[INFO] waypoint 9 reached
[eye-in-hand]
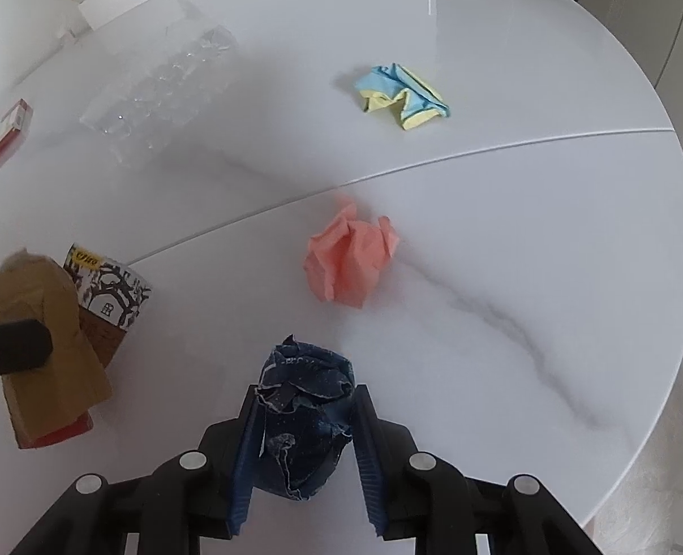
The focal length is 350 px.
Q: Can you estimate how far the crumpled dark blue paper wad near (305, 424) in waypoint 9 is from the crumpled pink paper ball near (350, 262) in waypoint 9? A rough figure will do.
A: approximately 7 centimeters
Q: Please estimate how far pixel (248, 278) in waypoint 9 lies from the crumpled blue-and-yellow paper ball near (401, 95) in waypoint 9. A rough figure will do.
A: approximately 14 centimeters
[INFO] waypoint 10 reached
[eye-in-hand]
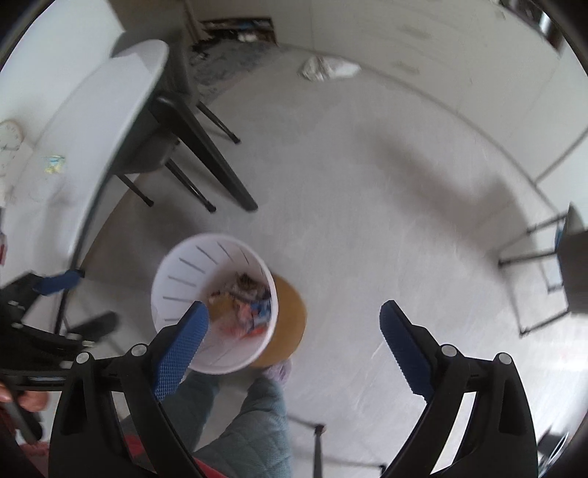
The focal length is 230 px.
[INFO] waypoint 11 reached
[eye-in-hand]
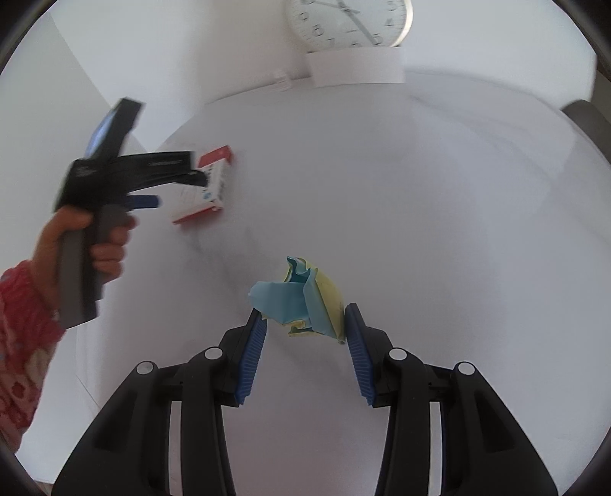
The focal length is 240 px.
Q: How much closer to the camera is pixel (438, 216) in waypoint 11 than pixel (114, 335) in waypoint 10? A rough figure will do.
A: 66 centimeters
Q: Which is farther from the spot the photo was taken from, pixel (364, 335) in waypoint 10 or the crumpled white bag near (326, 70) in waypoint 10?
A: the crumpled white bag near (326, 70) in waypoint 10
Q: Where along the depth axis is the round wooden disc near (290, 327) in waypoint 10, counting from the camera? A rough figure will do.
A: approximately 60 centimeters
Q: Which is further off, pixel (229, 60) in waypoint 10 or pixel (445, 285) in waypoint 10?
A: pixel (229, 60) in waypoint 10
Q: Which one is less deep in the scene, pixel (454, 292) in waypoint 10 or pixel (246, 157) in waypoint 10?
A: pixel (454, 292) in waypoint 10
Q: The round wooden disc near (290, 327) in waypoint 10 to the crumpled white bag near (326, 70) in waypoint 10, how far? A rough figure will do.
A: approximately 153 centimeters
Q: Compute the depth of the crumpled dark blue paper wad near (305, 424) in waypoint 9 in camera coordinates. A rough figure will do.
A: approximately 10 centimeters
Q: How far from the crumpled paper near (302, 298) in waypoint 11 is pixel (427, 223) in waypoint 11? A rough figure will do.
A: approximately 16 centimeters
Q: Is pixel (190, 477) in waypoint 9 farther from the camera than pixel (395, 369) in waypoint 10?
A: no
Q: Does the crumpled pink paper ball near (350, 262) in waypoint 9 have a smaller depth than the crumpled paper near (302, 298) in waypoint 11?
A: no
